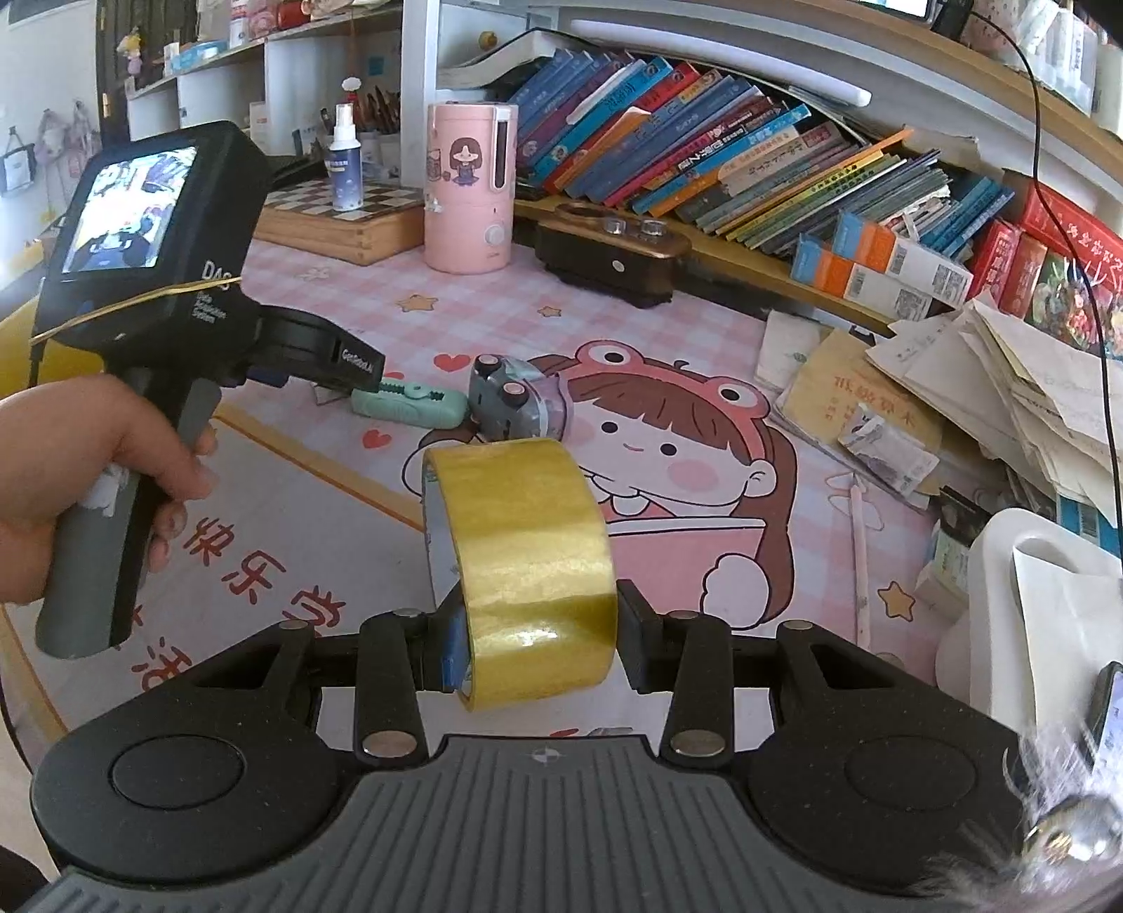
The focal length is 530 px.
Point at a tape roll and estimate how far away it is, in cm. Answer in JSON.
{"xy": [512, 515], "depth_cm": 12.6}
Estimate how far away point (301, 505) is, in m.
0.241
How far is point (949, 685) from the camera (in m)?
0.170
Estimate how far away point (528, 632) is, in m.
0.119
